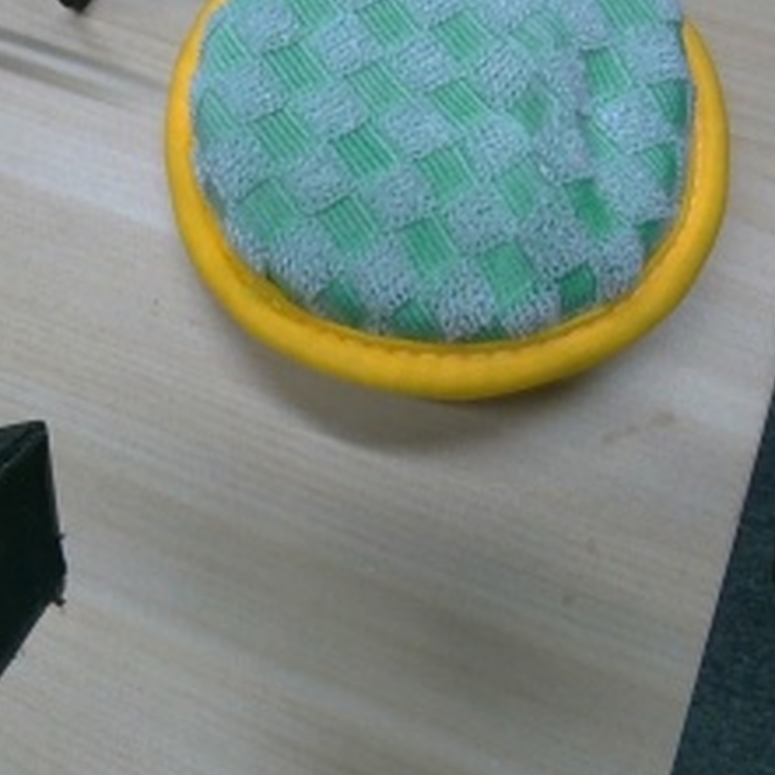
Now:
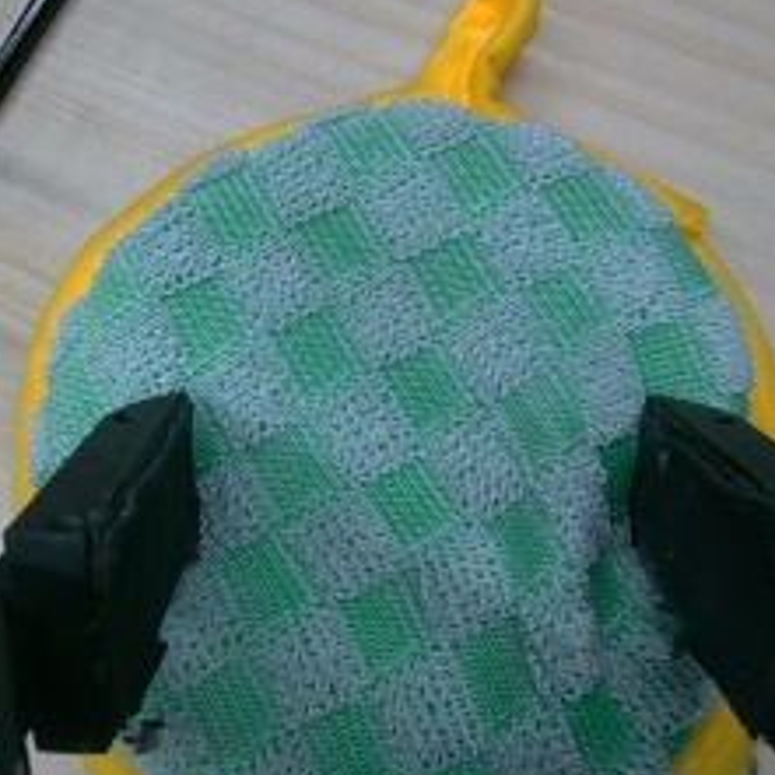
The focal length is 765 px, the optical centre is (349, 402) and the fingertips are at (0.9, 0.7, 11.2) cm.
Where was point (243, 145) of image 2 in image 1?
out of view
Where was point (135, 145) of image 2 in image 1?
out of view
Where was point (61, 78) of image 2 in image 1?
out of view
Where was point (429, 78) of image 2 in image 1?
out of view
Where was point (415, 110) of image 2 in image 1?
out of view
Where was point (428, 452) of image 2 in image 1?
[466, 72]
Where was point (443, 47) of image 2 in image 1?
out of view
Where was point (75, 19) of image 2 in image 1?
out of view
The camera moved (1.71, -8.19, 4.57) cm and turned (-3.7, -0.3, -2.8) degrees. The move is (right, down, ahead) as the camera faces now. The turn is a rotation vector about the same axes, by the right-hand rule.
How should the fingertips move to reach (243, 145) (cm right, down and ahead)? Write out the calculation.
In image 1: out of view, so can't triangulate
Depth: about 13.7 cm
Right of the camera = (x - centre x) * depth / focal length = (243 - 349) * 13.7 / 765 = -1.9 cm
Down from the camera = (y - centre y) * depth / focal length = (145 - 402) * 13.7 / 765 = -4.6 cm
Offset = (right, down, depth) - fingertips = (-1.9, -4.6, 13.7) - (0.9, 0.7, 11.2) = (-2.8, -5.3, 2.5) cm
Would closing now pinch that exact spot? no
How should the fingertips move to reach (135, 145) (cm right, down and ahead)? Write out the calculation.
In image 1: out of view, so can't triangulate
Depth: about 14.4 cm
Right of the camera = (x - centre x) * depth / focal length = (135 - 349) * 14.4 / 765 = -4.0 cm
Down from the camera = (y - centre y) * depth / focal length = (145 - 402) * 14.4 / 765 = -4.8 cm
Offset = (right, down, depth) - fingertips = (-4.0, -4.8, 14.4) - (0.9, 0.7, 11.2) = (-4.9, -5.5, 3.2) cm
Would closing now pinch that exact spot? no
